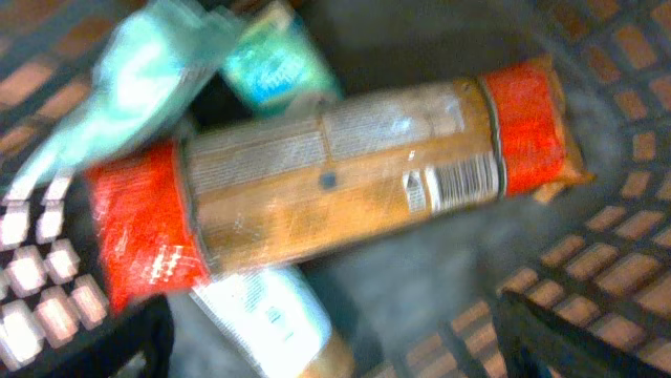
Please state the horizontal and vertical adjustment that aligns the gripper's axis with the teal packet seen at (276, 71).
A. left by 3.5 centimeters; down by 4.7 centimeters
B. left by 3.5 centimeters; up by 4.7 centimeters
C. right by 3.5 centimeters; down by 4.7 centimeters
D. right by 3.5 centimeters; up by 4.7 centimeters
B
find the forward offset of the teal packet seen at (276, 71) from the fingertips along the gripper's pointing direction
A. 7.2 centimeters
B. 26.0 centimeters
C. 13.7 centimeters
C
